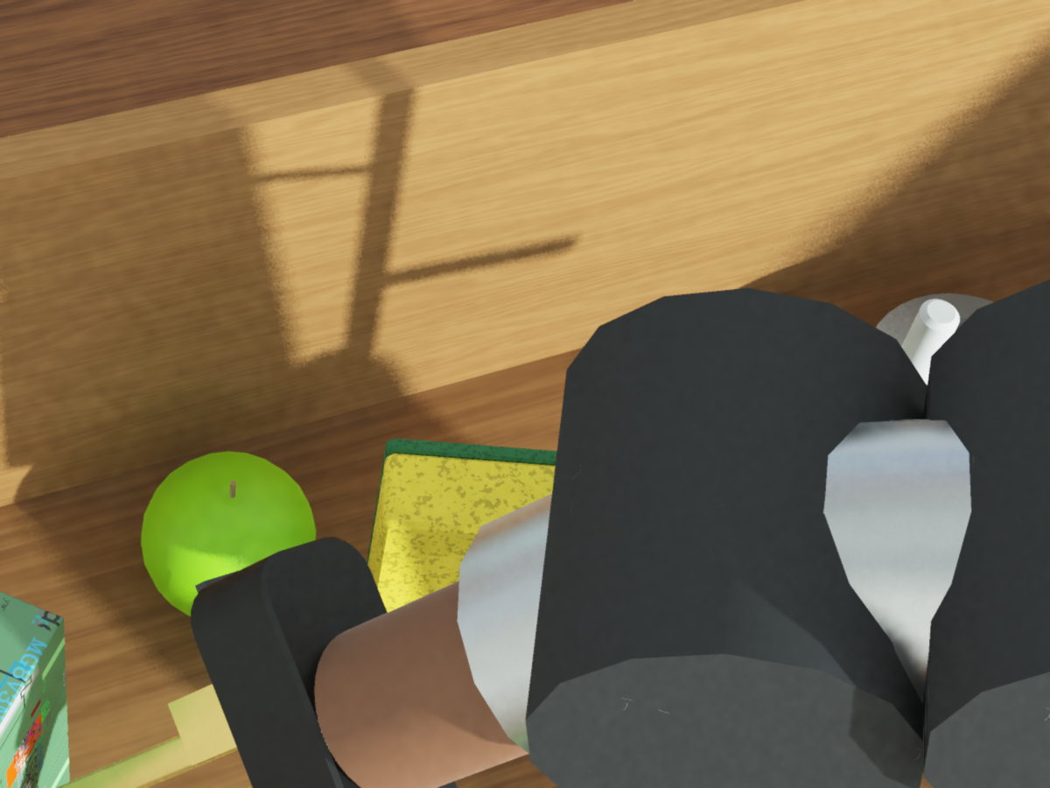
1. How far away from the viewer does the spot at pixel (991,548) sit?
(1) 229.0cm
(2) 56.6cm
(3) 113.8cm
2
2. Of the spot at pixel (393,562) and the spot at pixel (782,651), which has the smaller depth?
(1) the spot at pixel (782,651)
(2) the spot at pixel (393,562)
1
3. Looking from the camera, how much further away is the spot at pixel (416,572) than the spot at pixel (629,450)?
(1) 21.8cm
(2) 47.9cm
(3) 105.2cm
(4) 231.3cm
1
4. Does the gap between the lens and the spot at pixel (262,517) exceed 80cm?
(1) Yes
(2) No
1
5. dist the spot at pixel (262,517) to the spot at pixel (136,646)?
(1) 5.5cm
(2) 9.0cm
2
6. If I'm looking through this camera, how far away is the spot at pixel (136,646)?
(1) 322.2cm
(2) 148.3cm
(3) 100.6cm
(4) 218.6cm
3
